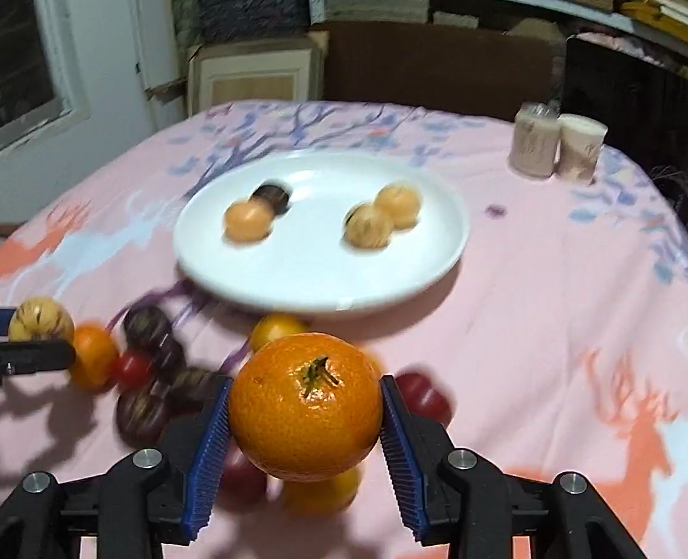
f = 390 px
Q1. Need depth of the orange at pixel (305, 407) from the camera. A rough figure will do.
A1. 4 inches

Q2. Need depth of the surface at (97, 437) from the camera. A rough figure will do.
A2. 8 inches

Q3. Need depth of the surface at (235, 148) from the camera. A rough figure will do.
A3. 22 inches

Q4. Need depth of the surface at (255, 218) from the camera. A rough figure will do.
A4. 13 inches

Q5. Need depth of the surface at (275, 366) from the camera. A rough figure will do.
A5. 4 inches

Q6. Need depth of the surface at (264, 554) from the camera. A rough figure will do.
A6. 6 inches

